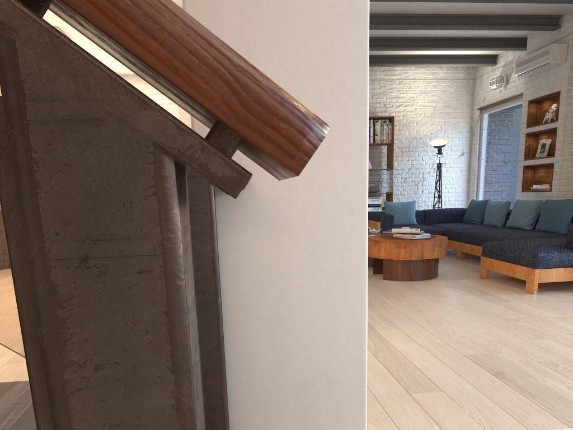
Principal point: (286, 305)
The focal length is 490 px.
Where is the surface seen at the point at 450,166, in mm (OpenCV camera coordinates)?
(2992, -2549, 8889)

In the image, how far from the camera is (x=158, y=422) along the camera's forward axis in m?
0.31

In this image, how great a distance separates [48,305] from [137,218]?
74 mm

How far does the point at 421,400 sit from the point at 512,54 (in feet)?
23.6

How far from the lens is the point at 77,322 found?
0.29 metres

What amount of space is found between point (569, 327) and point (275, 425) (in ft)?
9.54

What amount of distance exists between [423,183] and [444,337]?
20.5ft

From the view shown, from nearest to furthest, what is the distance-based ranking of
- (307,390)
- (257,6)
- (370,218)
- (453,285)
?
(257,6), (307,390), (453,285), (370,218)

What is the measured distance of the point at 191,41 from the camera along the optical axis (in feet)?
0.84

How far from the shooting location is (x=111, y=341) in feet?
0.97

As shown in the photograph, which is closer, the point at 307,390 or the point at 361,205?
the point at 361,205

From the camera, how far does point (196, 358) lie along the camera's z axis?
0.36 m

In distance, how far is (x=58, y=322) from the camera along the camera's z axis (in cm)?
29

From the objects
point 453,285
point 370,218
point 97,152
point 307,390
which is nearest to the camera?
point 97,152

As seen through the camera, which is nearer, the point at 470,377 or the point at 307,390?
the point at 307,390

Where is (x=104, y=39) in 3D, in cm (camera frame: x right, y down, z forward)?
(-11, -16, 29)

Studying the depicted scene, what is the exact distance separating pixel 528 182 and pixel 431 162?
211cm

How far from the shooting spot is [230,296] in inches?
51.3

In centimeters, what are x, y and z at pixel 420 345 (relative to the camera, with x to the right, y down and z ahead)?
(87, 26, 318)

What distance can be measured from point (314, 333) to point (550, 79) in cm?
675

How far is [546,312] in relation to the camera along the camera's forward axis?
391cm

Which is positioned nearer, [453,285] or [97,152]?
[97,152]

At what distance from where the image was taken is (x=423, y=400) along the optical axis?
92.8 inches
